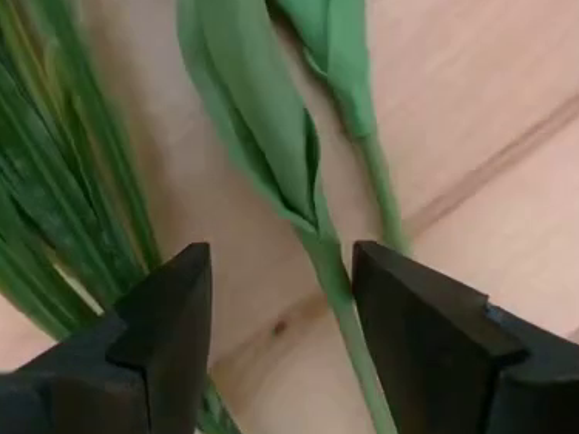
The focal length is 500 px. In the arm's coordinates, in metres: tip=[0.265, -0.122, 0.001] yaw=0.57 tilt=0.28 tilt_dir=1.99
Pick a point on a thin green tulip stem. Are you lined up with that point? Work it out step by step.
Thin green tulip stem: pixel (343, 323)
Spot straight below the gripper: (273, 258)
Error right in the picture ~ 0.017 m
Error up in the picture ~ -0.016 m
Picture right, in the arm's axes = (cos(yaw), sin(yaw)) = (cos(0.57), sin(0.57)) = (0.842, 0.540)
Picture up, in the arm's axes = (-sin(yaw), cos(yaw)) = (-0.540, 0.842)
Move = error right * picture right + error up * picture up = 0.017 * (0.842, 0.540) + (-0.016) * (-0.540, 0.842) = (0.023, -0.004) m
New position = tip + move = (0.265, -0.122) + (0.023, -0.004) = (0.288, -0.126) m
Length of the move = sqrt(0.023**2 + (-0.004)**2) = 0.023 m
Lined up (within 0.02 m)? 0.023 >= 0.02, so no
